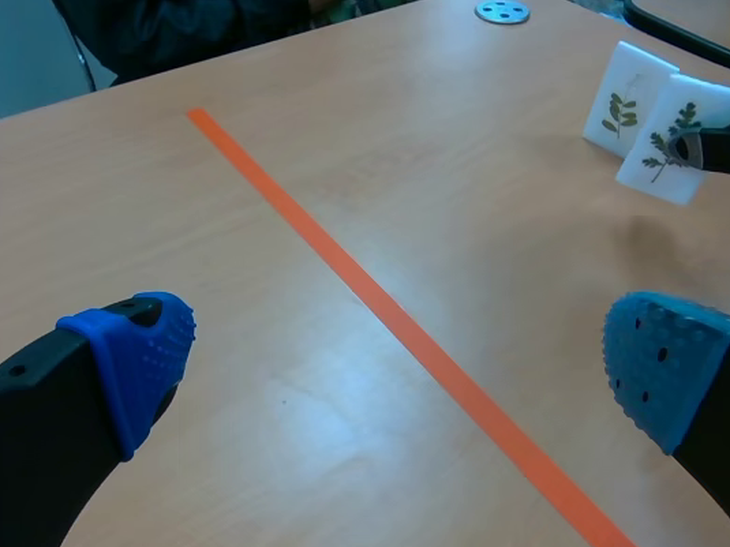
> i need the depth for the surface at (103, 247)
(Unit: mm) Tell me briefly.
Roughly 413 mm from the viewpoint.
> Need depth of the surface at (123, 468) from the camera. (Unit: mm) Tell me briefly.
Maybe 299 mm.
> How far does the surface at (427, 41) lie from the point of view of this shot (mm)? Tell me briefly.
It's 659 mm away.
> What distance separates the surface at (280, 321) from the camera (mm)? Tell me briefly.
That's 372 mm.
